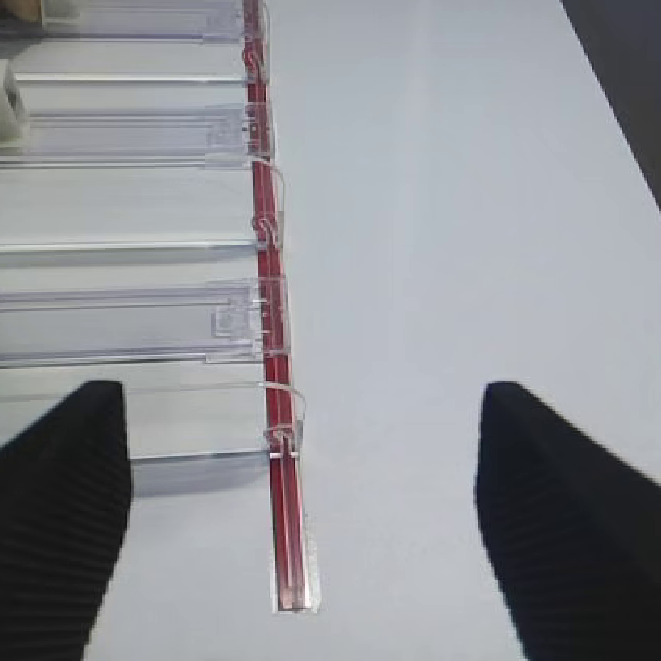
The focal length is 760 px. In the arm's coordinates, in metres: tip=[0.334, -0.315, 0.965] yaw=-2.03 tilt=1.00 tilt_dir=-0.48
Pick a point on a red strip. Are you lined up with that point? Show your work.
Red strip: pixel (277, 375)
Going straight down, the gripper lands at: (290, 655)
Gap right in the image ≈ -0.007 m
Gap up in the image ≈ 0.105 m
Image right, in the arm's axes = (cos(yaw), sin(yaw)) = (cos(-2.03), sin(-2.03)) = (-0.443, -0.896)
Image up, in the arm's axes = (-sin(yaw), cos(yaw)) = (0.896, -0.443)
Move = gap right × image right + gap up × image up = -0.007 × (-0.443, -0.896) + 0.105 × (0.896, -0.443) = (0.097, -0.040) m
Goal = tip + move = (0.334, -0.315) + (0.097, -0.040) = (0.431, -0.355) m
Distance to move = √(0.097² + (-0.040)²) = 0.105 m
Lined up (within 0.02 m)? 0.105 ≥ 0.02, so no
